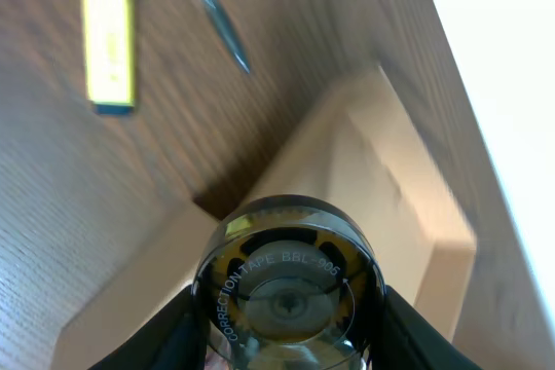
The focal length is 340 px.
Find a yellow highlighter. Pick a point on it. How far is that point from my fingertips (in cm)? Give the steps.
Where the fingertips would meet: at (281, 303), depth ≈ 9.5 cm
Yellow highlighter: at (108, 16), depth ≈ 21.4 cm
Forward = object depth − fingertip depth = 21.4 − 9.5 = 11.9 cm
Right of the fingertips ≈ -11.4 cm
Down from the fingertips ≈ -14.3 cm
Distance = √(forward² + right² + down²) = √(11.9² + (-11.4)² + (-14.3)²) = 21.8 cm
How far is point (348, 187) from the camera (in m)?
0.252
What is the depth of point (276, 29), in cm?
28.3
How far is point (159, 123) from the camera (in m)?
0.251
